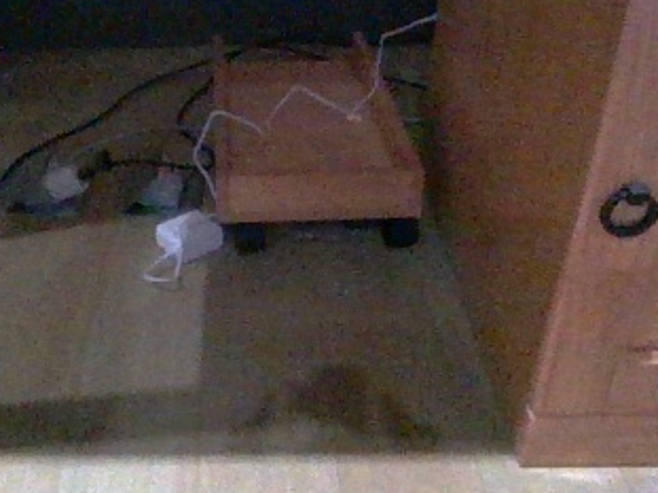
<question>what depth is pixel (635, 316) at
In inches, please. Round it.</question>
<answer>27 in</answer>
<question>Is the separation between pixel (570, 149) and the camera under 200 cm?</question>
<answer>Yep</answer>
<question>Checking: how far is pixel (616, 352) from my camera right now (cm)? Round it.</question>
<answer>71 cm</answer>
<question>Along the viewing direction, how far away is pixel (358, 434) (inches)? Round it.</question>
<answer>33 in</answer>
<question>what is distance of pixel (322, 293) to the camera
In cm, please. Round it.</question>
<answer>100 cm</answer>
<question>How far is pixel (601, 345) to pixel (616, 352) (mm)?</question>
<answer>14 mm</answer>
